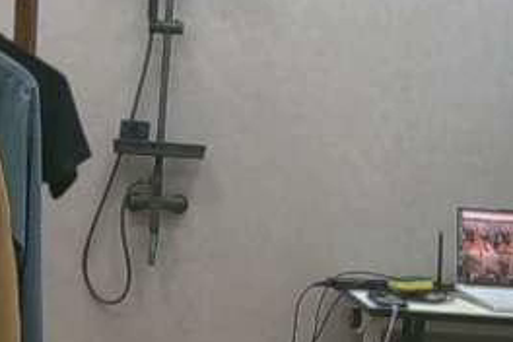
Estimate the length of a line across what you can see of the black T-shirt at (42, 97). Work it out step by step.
Actual size ~ 24.6 cm
Edges: (25, 52), (75, 180)
Size in pixels = sqrt((75 - 25)**2 + (180 - 52)**2) = 137 px
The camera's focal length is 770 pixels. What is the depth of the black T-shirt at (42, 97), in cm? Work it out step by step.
Distance from the camera = focal length * actual size / size in pixels = 770 * 24.6 / 137 = 138.3 cm
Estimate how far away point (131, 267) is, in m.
2.46
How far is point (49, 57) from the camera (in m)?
2.36
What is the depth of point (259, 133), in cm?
241.7
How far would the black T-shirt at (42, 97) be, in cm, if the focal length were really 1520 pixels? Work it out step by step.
Distance from the camera = focal length * actual size / size in pixels = 1520 * 24.6 / 137 = 272.9 cm
